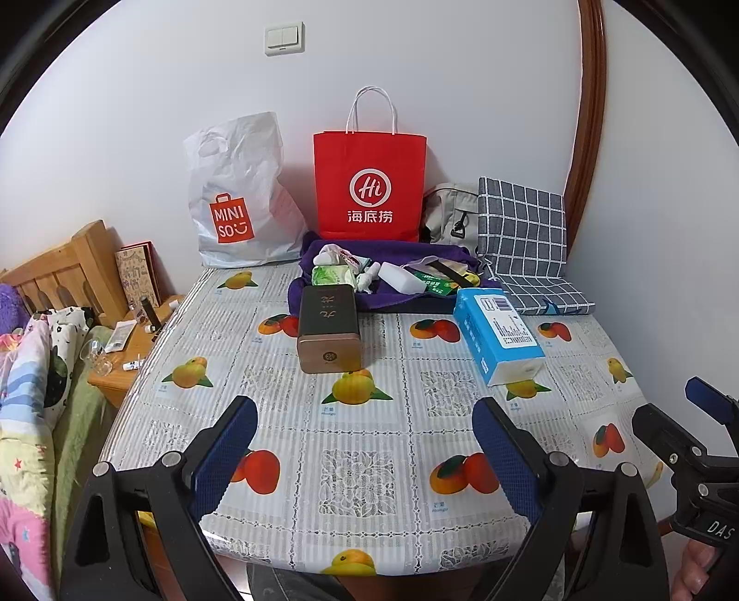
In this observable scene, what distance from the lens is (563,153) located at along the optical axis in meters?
0.556

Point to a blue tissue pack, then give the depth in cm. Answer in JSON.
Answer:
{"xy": [499, 335], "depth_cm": 36.0}

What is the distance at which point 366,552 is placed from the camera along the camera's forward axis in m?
0.207

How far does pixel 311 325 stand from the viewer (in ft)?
1.180

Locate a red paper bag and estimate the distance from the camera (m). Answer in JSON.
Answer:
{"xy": [370, 185], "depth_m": 0.538}

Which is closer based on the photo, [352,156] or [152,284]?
[352,156]

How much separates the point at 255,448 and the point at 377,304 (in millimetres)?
282

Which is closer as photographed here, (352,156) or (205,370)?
(205,370)

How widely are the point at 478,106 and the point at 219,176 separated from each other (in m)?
0.603

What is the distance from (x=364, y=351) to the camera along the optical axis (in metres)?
0.416

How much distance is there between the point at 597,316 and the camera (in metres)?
0.599

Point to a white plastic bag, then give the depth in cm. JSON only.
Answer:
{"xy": [240, 199], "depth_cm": 45.4}

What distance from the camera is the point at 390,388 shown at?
366mm

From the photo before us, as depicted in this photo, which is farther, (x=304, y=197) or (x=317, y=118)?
(x=304, y=197)

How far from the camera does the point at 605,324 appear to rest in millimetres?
565

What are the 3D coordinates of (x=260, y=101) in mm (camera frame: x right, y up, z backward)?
(-243, 507, -479)

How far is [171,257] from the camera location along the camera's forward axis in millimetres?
721

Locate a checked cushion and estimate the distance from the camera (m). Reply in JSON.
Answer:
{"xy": [522, 227], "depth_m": 0.539}

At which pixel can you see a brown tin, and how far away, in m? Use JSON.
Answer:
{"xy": [329, 328], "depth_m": 0.355}

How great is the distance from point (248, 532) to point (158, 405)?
219mm

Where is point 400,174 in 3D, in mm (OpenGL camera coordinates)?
(73, 300, -523)

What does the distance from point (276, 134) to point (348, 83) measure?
232 mm

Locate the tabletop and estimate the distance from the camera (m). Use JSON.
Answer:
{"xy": [360, 463], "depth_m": 0.285}
